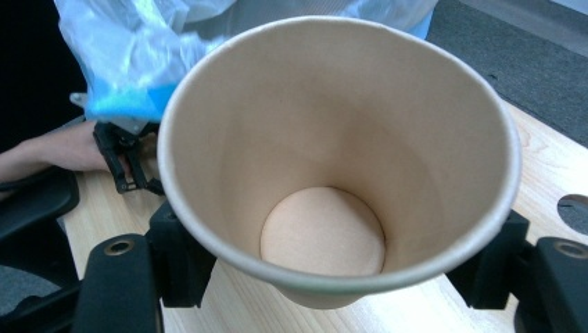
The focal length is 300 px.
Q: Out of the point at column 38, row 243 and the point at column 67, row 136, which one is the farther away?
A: The point at column 38, row 243
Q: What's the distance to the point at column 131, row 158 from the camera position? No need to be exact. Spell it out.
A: Thirty-eight centimetres
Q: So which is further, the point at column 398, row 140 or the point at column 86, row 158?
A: The point at column 86, row 158
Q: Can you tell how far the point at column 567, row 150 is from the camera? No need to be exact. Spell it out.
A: Thirty-seven centimetres
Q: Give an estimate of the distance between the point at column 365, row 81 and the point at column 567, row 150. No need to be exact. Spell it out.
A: Forty-two centimetres
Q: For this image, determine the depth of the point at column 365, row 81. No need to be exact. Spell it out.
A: Ten centimetres
